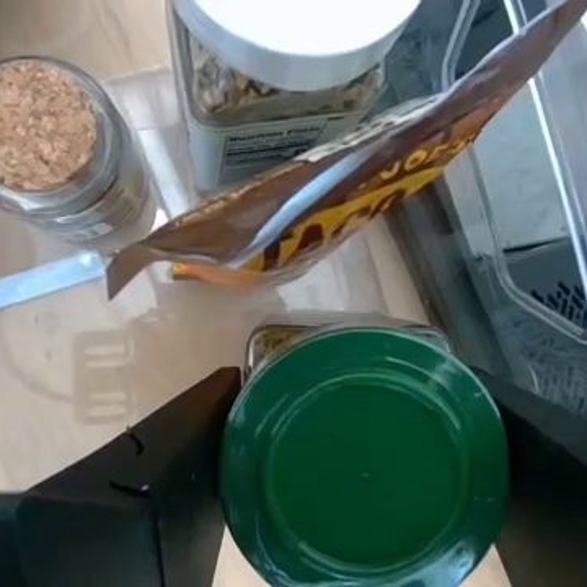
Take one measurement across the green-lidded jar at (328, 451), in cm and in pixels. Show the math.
True size ≈ 4.1 cm
Opposite edges: (220, 451), (507, 451)
Size in the image = 507 - 220 = 287 px
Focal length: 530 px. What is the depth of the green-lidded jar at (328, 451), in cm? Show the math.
Distance = focal length · true size / size in the image = 530 · 4.1 / 287 = 7.6 cm
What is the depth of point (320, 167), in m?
0.07
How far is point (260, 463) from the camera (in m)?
0.07
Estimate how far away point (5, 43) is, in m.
0.17
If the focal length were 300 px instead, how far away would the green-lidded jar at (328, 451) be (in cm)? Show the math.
Distance = focal length · true size / size in the image = 300 · 4.1 / 287 = 4.3 cm
